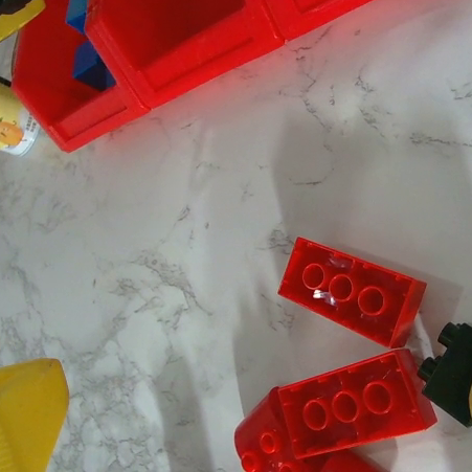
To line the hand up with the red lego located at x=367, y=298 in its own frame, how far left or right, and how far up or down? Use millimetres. right by 44; down by 37
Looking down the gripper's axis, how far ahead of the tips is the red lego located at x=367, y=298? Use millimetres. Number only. 87
